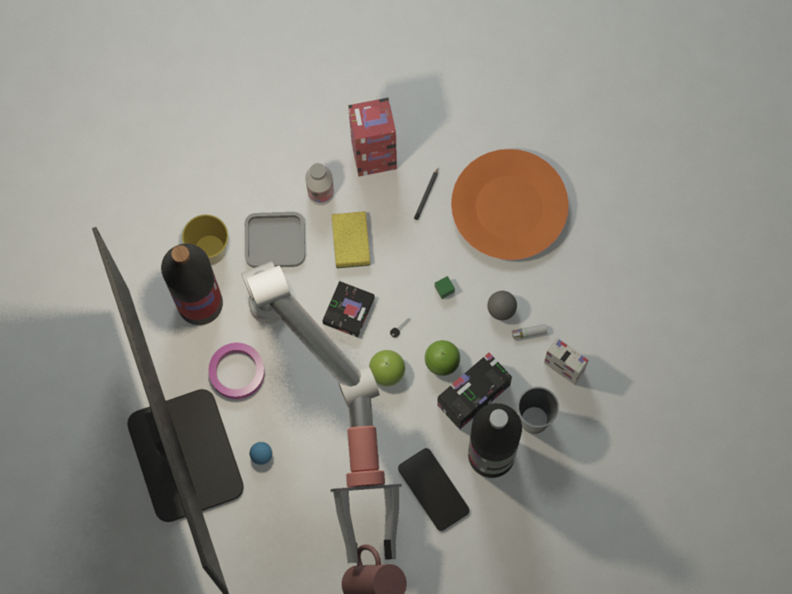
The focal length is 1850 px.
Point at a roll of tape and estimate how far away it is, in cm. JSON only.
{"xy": [229, 351], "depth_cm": 347.2}
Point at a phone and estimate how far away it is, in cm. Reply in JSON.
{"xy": [433, 489], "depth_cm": 340.9}
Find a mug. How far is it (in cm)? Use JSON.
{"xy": [374, 577], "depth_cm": 316.1}
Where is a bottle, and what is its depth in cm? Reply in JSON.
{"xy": [319, 184], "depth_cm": 348.0}
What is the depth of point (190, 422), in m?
3.447
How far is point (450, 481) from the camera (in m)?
3.413
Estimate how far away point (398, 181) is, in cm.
358.7
